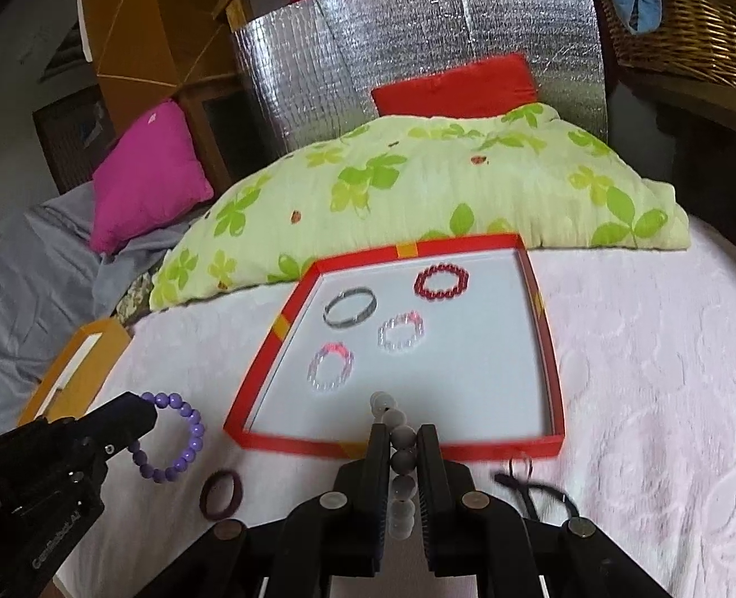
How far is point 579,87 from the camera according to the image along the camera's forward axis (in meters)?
0.64

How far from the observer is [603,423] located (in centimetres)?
19.9

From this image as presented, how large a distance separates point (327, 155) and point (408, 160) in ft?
0.52

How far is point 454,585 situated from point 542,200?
1.282 feet

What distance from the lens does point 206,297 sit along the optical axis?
1.812 feet

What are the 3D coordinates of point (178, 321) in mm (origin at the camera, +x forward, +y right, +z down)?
(537, -331, 30)

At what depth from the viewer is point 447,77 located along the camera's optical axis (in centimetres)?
73.1

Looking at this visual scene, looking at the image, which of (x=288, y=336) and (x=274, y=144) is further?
(x=274, y=144)

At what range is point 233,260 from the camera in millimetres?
506

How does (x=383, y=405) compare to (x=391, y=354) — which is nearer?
(x=383, y=405)

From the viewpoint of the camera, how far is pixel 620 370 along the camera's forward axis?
22.9 centimetres

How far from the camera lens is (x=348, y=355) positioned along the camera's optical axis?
0.33m

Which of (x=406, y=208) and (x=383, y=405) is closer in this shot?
(x=383, y=405)

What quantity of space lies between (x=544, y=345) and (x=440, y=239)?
19.8 centimetres

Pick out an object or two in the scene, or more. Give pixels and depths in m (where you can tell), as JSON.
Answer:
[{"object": "dark red bead bracelet", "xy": [442, 281]}, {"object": "dark bangle", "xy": [351, 306]}, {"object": "dark maroon ring band", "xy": [220, 492]}, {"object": "tray", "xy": [553, 375], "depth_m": 0.222}, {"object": "green floral pillow", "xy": [421, 183], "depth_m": 0.415}, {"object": "white bead bracelet", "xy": [401, 475]}]

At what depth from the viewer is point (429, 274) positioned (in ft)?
1.29

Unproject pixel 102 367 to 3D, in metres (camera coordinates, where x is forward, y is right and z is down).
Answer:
(0.487, -0.492, 0.103)

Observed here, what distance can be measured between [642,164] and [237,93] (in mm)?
1230
